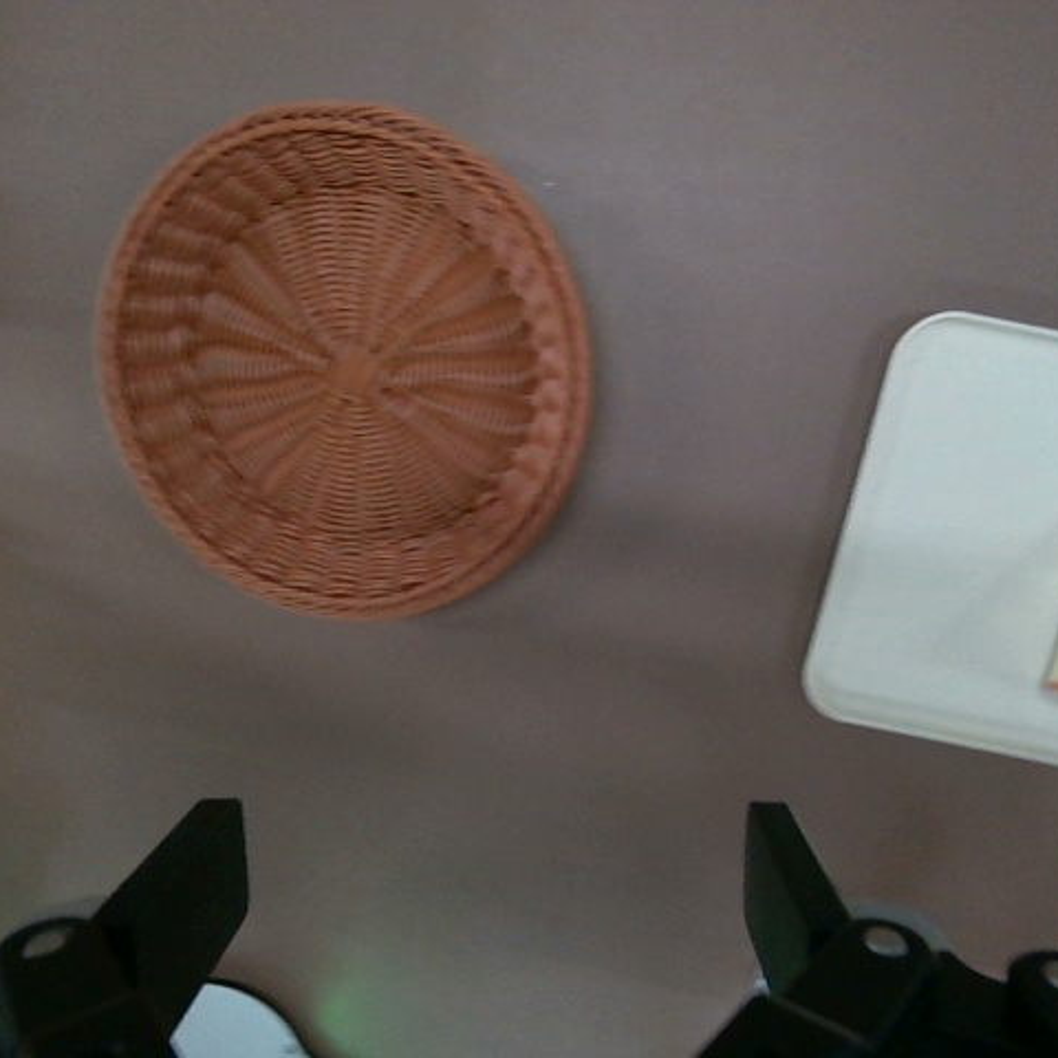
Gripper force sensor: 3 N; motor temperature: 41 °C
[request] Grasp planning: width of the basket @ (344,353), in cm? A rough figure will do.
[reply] 29 centimeters
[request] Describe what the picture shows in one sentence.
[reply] A round reddish-brown wicker basket and part of a white tray sit on a greyish-brown surface, with two black gripper fingers at the bottom of the view.
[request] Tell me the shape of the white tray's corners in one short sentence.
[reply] The white tray's corners are rounded.
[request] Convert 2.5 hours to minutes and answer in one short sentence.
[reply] 2.5 hours is 150 minutes.
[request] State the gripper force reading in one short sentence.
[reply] The gripper force reading is 3 N.
